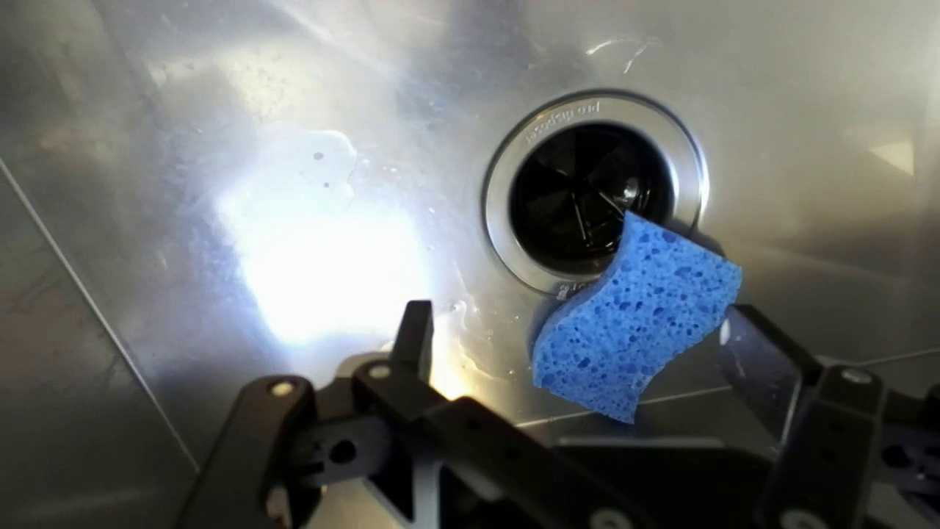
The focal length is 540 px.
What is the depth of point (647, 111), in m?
0.268
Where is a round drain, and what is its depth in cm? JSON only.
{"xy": [595, 160], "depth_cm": 31.0}
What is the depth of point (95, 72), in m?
0.253
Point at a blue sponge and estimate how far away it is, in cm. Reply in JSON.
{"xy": [651, 309], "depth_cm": 29.3}
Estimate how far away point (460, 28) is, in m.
0.246
